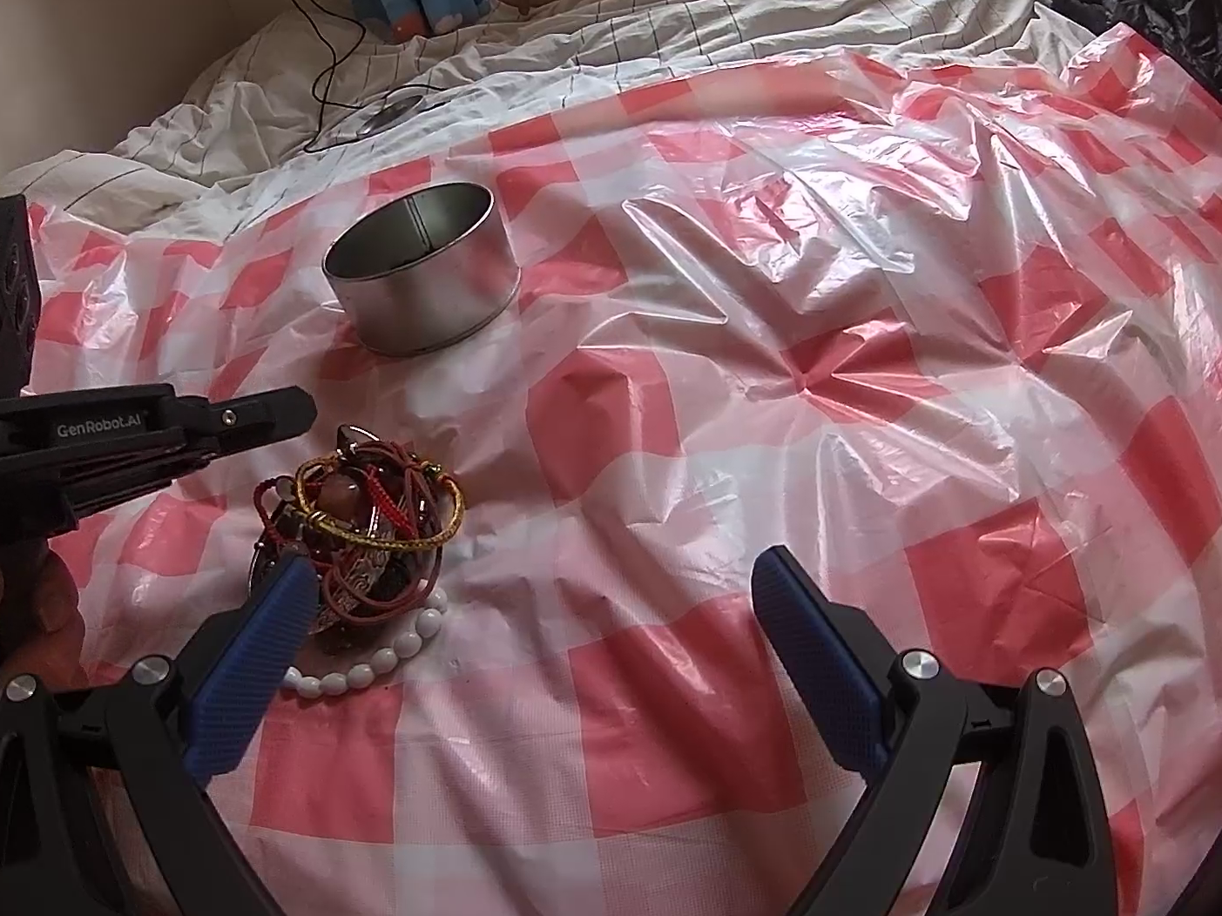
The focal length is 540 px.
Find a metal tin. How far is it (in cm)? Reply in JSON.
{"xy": [421, 282], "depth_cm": 24.1}
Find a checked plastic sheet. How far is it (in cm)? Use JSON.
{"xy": [706, 434], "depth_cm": 17.4}
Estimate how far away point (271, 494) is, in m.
0.202
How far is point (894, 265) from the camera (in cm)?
19.8
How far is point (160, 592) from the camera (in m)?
0.191
